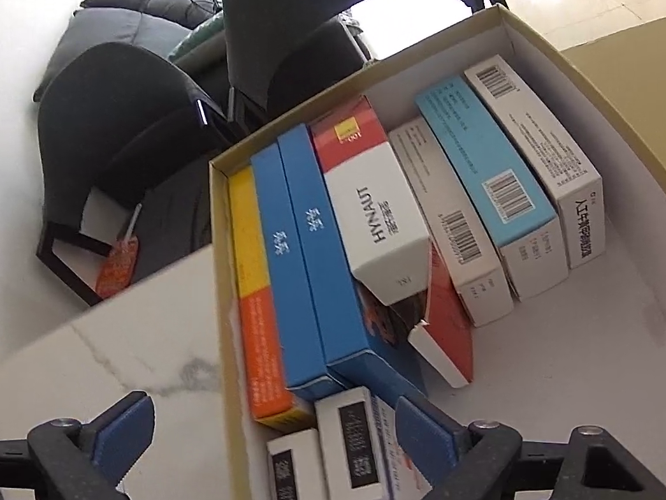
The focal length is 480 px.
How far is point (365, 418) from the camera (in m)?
0.216
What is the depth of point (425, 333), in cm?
21.3
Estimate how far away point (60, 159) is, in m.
1.023
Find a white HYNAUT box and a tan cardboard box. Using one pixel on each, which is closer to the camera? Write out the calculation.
White HYNAUT box: at (382, 224), depth ~ 23.8 cm
Tan cardboard box: at (652, 154), depth ~ 15.5 cm
Depths: 15.5 < 23.8
Answer: tan cardboard box
